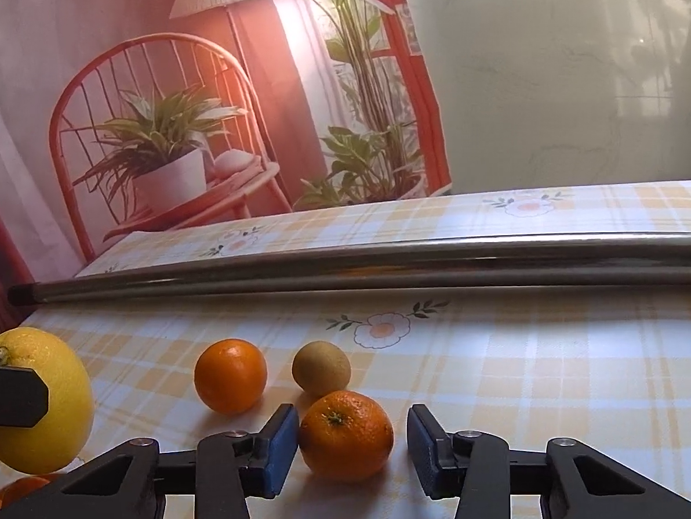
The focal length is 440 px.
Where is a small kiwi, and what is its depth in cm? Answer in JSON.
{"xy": [320, 364], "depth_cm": 19.4}
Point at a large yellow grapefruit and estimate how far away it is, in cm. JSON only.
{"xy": [36, 450], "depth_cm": 11.2}
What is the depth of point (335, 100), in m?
0.877
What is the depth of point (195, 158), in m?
0.734
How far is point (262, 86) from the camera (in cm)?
76.8
